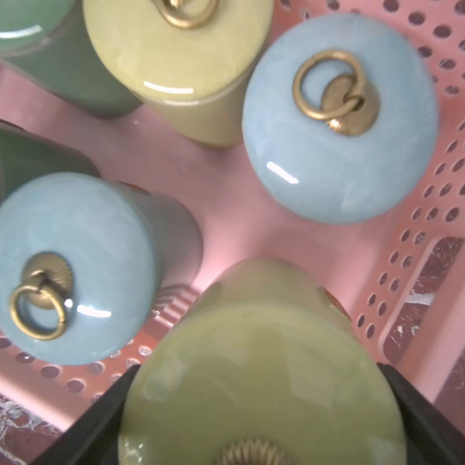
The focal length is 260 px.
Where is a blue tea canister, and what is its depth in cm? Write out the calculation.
Pixel: (341, 115)
Endpoints: (293, 28), (387, 210)
Size in the image = √((387 - 293)² + (210 - 28)²) = 205 px
Physical size ≈ 7.8 cm
Depth = focal length · physical size / size in the image = 260 · 7.8 / 205 = 9.9 cm
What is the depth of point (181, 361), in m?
0.068
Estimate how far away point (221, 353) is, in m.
0.067
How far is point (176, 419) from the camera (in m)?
0.065
